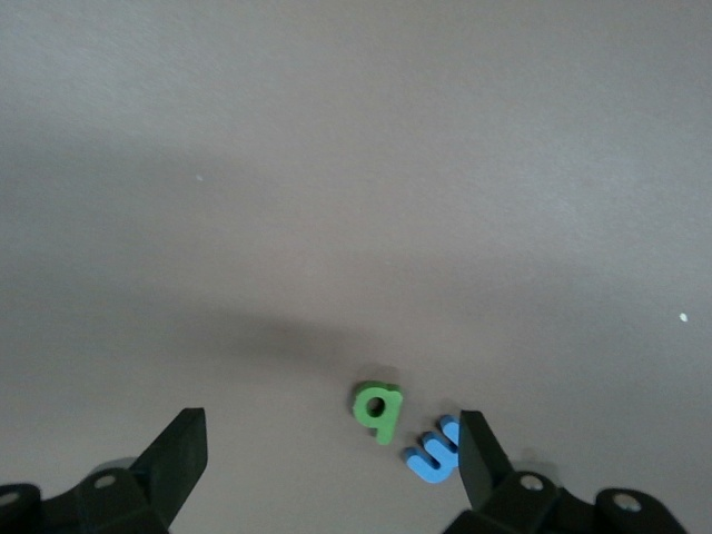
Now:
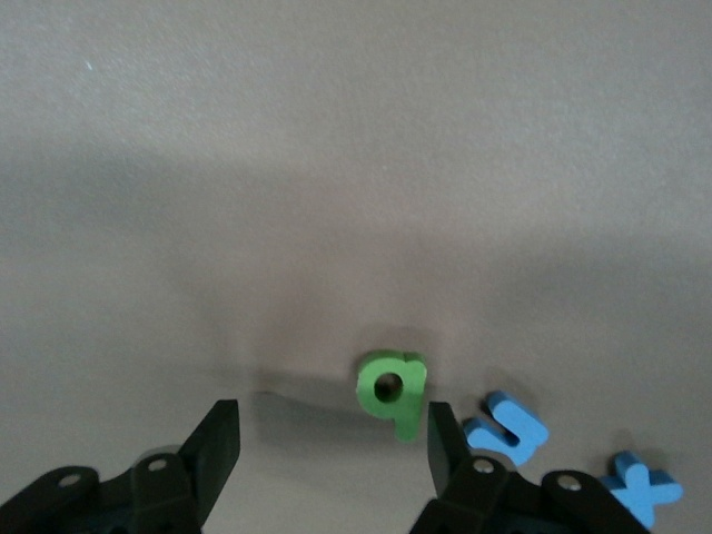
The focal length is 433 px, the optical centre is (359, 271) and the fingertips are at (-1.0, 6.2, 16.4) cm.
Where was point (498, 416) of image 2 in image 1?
[447, 432]
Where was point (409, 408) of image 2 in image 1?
[388, 422]
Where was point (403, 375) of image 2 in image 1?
[386, 399]
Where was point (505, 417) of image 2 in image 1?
[451, 433]
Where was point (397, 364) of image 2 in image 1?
[383, 393]
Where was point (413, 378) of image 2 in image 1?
[392, 402]
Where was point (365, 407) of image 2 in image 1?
[359, 419]
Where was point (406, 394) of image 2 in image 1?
[387, 412]
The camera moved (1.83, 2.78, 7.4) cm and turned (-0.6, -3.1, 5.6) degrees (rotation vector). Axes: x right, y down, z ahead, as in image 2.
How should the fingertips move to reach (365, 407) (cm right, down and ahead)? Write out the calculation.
Match in image 1: (359, 419)
Lens distortion: small
Without the rotation = (359, 419) rotated by (0.6, 3.1, -5.6) degrees = (397, 412)
Parallax in x = 397 - 365 = 32 px
Pixels from centre = 397 - 359 = 38 px
Depth = (focal length × move right - pixels from centre × move ahead) / parallax = (433 × 1.83 - 38 × 7.4) / 32 = (792.39 - 281.2) / 32 = 511.19 / 32 = 16.0 cm
Right of the camera = (x - centre x) × depth / focal length = (365 - 359) × 16.0 / 433 = 0.2 cm
Down from the camera = (y - centre y) × depth / focal length = (407 - 271) × 16.0 / 433 = 5.0 cm
Offset = (right, down, depth) - fingertips = (0.2, 5.0, 16.0) - (-1.0, 6.2, 16.4) = (1.2, -1.2, -0.4) cm
Is that point where the fingertips would close? maybe
